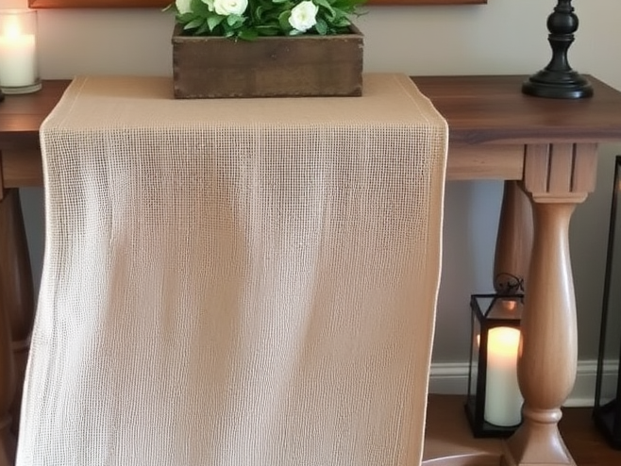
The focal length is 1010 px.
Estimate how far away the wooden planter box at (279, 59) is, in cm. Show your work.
Endpoints: (172, 62), (363, 62)
Actual span ≈ 32.4 cm
Apparent span = 363 - 172 = 191 px
Distance = focal length * actual span / apparent span = 1010 * 32.4 / 191 = 171.3 cm
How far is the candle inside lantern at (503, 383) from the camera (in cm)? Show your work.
Endpoints: (506, 325), (503, 429)
Actual span ≈ 20.4 cm
Apparent span = sqrt((506 - 503)^2 + (429 - 325)^2) = 104 px
Distance = focal length * actual span / apparent span = 1010 * 20.4 / 104 = 198.1 cm
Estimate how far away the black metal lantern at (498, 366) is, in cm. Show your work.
Endpoints: (501, 281), (498, 436)
Actual span ≈ 30.4 cm
Apparent span = sqrt((501 - 498)^2 + (436 - 281)^2) = 155 px
Distance = focal length * actual span / apparent span = 1010 * 30.4 / 155 = 198.1 cm
